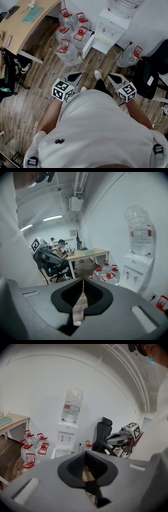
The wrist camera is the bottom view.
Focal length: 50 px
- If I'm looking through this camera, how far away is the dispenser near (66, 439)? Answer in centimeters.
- 75 centimeters
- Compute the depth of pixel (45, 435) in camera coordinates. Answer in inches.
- 33 inches
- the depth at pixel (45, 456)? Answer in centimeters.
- 50 centimeters
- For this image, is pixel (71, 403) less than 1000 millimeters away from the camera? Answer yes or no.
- Yes
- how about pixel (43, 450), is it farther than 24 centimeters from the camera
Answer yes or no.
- Yes
